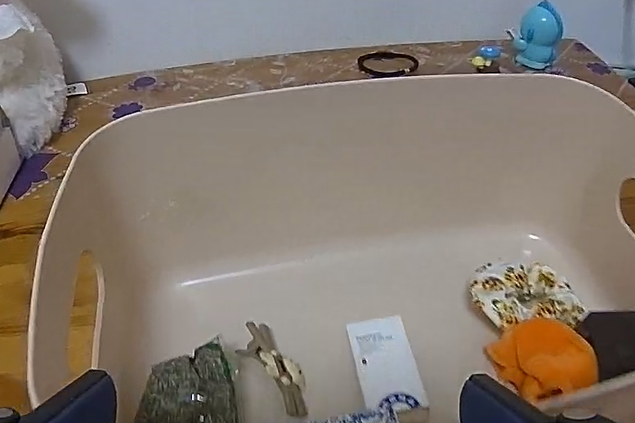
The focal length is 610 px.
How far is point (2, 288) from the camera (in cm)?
37.6
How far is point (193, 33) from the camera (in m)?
0.591
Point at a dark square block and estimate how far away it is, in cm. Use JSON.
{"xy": [617, 336], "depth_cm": 27.6}
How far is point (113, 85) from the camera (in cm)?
58.6
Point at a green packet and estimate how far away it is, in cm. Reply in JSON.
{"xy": [192, 400], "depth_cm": 28.2}
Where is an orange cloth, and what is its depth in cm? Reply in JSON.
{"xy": [543, 359], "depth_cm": 27.1}
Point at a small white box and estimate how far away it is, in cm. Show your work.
Position in the image: (384, 359)
Edge pixels: (356, 373), (414, 357)
Size in pixels = sqrt((414 - 356)^2 + (373 - 357)^2) = 60 px
Real size ≈ 3.2 cm
Distance from the camera = focal length * real size / size in pixels = 610 * 3.2 / 60 = 32.5 cm
